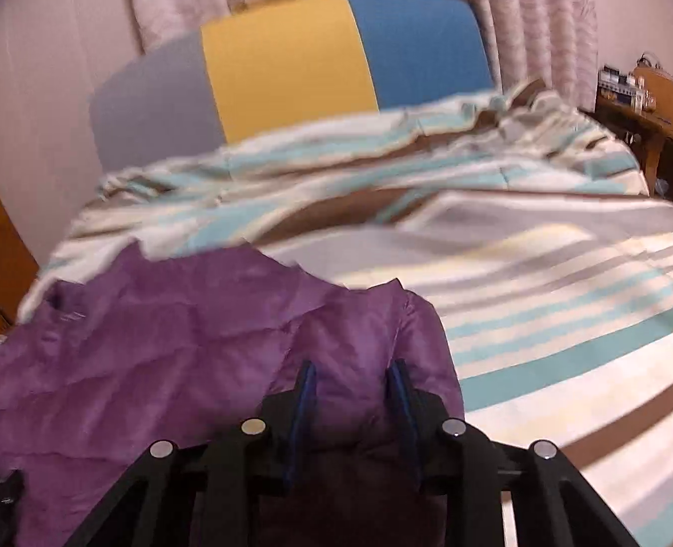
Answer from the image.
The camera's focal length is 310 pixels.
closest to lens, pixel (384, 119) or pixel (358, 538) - pixel (358, 538)
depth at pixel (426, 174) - 411 millimeters
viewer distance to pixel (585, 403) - 113 millimeters
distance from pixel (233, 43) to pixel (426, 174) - 595 millimeters
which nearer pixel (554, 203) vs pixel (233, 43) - pixel (554, 203)
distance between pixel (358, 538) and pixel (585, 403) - 132 millimeters
